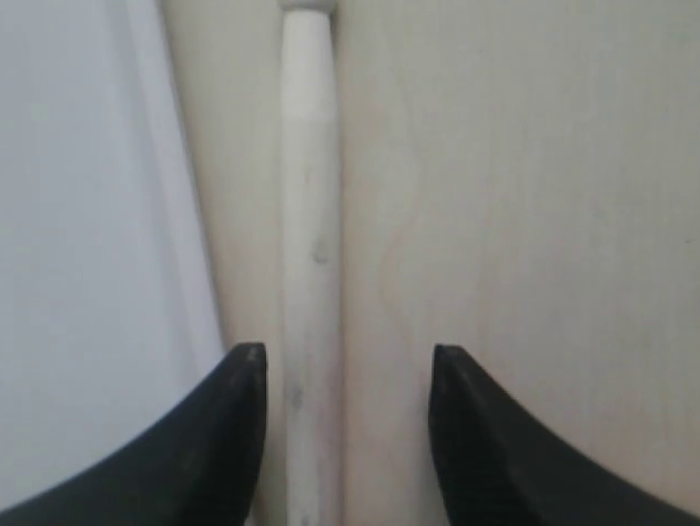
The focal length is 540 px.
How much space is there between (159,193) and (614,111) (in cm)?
10.8

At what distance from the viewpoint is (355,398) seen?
141 millimetres

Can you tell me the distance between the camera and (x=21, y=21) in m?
0.14

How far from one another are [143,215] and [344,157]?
0.06 m

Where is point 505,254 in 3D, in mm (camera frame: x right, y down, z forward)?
(36, -2, 127)

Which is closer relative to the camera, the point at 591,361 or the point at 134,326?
the point at 591,361

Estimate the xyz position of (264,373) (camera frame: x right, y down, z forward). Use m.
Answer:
(-0.017, 0.022, 0.113)

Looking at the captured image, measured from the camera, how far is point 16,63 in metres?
0.14

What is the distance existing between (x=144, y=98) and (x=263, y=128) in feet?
0.10

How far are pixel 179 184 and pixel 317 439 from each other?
7.2 centimetres

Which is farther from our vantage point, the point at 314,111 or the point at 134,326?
the point at 134,326

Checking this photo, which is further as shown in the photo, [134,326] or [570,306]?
[134,326]

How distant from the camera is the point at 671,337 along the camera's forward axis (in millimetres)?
123

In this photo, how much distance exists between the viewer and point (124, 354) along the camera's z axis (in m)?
0.15

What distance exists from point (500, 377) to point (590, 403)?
21mm

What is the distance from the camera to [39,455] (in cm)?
16.4

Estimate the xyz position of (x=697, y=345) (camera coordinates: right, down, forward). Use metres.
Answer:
(0.076, 0.018, 0.122)

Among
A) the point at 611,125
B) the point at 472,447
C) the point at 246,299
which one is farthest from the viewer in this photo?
the point at 246,299

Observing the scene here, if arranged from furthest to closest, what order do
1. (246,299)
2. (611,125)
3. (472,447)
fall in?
(246,299) > (611,125) > (472,447)

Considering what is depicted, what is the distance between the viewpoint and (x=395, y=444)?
14.1cm

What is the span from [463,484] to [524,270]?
0.170 ft

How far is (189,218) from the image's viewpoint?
0.455ft

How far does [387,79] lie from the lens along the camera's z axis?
4.89 inches
